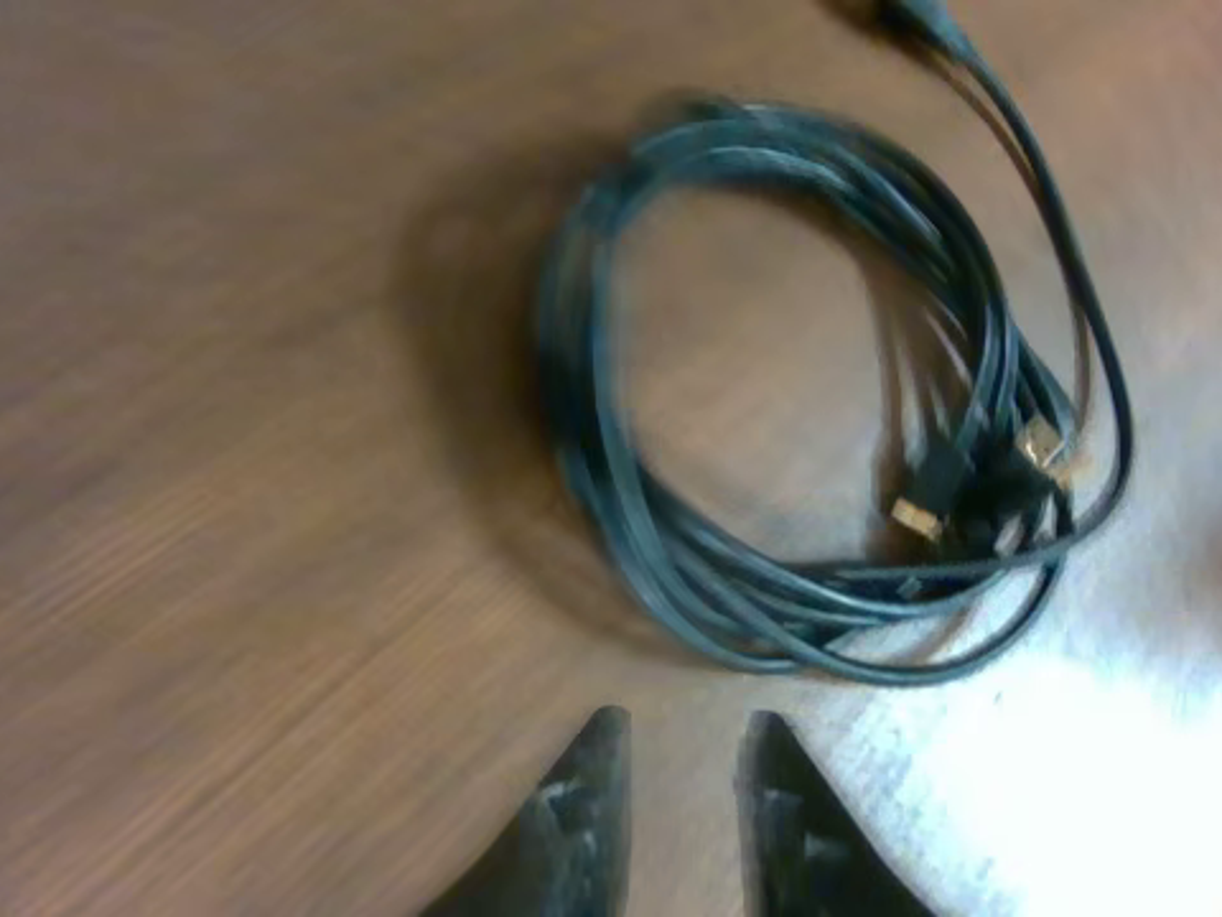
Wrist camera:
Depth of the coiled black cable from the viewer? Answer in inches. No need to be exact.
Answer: 10 inches
